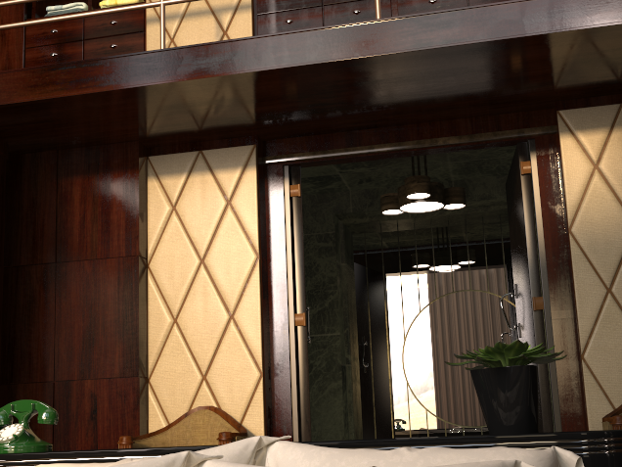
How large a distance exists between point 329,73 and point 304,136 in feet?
2.64

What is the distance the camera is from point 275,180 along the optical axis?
4550 mm

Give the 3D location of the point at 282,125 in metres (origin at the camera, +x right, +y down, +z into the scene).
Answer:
(-0.15, -0.54, 4.40)

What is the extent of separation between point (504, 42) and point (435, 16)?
0.30 meters

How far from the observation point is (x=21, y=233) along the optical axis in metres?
4.55

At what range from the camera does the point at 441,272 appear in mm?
6055

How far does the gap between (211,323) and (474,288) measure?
2.33m

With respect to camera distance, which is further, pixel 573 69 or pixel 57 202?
pixel 57 202

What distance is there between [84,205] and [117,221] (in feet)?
0.70

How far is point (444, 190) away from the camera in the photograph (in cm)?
516

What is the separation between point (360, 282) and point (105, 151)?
7.52ft

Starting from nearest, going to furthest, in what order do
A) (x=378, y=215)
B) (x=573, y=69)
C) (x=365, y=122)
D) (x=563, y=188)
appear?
(x=573, y=69) → (x=563, y=188) → (x=365, y=122) → (x=378, y=215)

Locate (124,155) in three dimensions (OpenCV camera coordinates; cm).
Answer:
(-97, -41, 452)

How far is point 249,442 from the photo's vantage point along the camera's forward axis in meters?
1.74

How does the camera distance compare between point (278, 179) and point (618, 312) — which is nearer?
point (618, 312)

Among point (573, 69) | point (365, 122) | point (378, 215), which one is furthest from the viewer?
point (378, 215)

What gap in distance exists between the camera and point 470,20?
11.7ft

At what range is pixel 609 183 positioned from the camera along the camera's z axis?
4055mm

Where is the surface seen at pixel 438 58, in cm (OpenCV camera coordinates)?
(54, -74, 368)

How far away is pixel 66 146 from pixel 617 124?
2760mm

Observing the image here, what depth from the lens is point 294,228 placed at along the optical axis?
4.51 metres

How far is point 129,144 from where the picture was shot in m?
4.52

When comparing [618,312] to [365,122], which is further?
[365,122]
